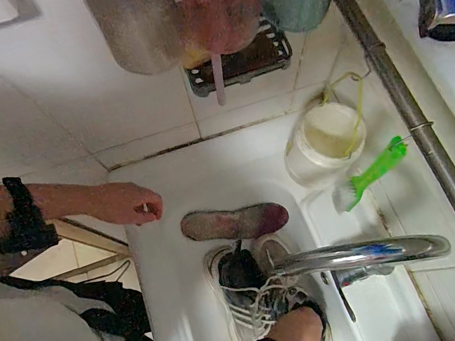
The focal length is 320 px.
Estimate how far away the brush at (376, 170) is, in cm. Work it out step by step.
Edges: (335, 208), (403, 139)
Actual size across the view ≈ 13.0 cm
Apparent size = √((403 - 335)² + (208 - 139)²) = 97 px
Depth = focal length × actual size / apparent size = 320 × 13.0 / 97 = 42.9 cm
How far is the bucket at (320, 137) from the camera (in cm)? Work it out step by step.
Edges: (359, 75), (303, 187)
Actual size across the view ≈ 22.0 cm
Apparent size = √((359 - 303)² + (187 - 75)²) = 125 px
Depth = focal length × actual size / apparent size = 320 × 22.0 / 125 = 56.3 cm
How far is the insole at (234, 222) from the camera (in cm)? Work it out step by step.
Edges: (180, 230), (289, 216)
Actual size across the view ≈ 25.0 cm
Apparent size = √((289 - 180)² + (230 - 216)²) = 110 px
Depth = focal length × actual size / apparent size = 320 × 25.0 / 110 = 72.7 cm
